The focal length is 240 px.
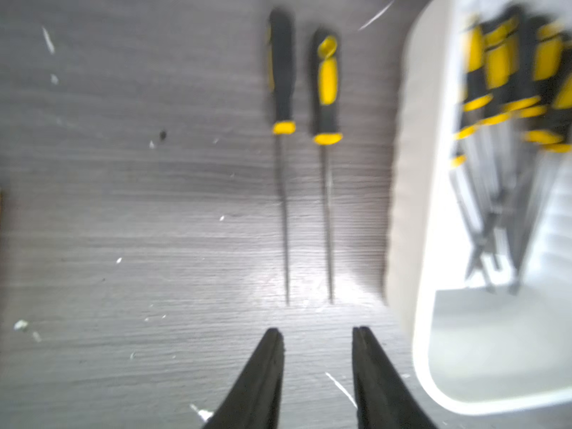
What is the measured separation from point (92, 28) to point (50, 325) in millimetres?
169

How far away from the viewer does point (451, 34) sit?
0.087m

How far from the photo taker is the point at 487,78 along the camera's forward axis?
133 mm

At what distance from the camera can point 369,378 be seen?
0.069 meters

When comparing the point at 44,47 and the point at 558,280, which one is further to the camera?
the point at 558,280

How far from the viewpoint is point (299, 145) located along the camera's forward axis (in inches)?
6.21

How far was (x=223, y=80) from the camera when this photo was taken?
14.7cm

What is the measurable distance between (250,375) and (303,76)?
0.487ft

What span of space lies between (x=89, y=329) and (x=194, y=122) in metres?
0.144

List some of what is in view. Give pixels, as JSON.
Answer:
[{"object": "box", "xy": [404, 186]}]

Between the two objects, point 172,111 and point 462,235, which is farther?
point 462,235

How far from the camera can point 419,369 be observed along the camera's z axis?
0.115 meters

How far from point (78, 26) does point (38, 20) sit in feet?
0.058

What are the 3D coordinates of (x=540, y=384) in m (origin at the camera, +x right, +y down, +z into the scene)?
(0.154, 0.097, 0.130)

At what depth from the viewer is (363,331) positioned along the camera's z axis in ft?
0.287

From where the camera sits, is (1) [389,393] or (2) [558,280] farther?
(2) [558,280]

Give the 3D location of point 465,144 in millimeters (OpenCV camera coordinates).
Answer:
(131, -48, 158)

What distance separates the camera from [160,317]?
0.177m
